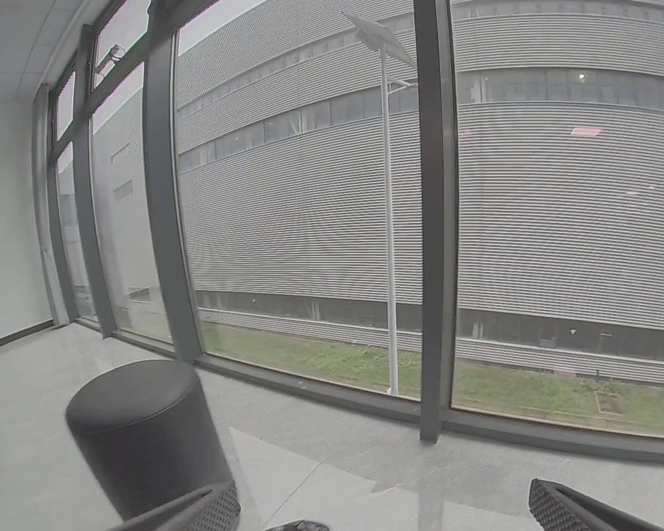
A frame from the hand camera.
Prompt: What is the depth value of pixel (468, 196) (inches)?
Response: approx. 34.0 in

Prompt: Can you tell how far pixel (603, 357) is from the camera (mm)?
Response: approx. 693 mm

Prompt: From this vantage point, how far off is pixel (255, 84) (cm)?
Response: approx. 125.4 cm

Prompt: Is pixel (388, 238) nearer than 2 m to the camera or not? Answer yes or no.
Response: yes

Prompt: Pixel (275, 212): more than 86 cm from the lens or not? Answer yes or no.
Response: yes

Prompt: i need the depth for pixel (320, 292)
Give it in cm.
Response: approx. 123.5 cm

